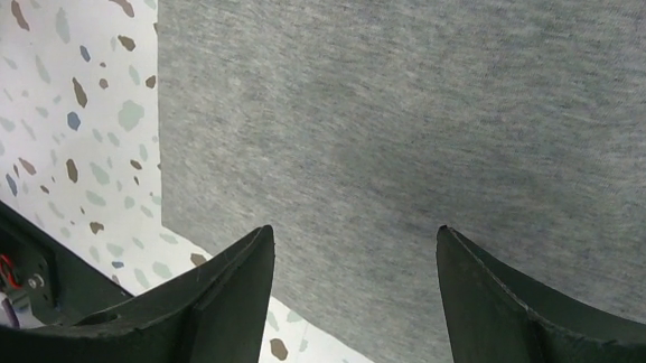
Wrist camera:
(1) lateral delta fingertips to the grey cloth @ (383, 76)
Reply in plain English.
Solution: 0.4 inches right or so.
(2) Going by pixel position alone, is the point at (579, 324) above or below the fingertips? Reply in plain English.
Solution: In the picture, the point at (579, 324) is below the fingertips.
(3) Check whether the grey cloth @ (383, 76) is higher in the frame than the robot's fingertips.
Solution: Yes.
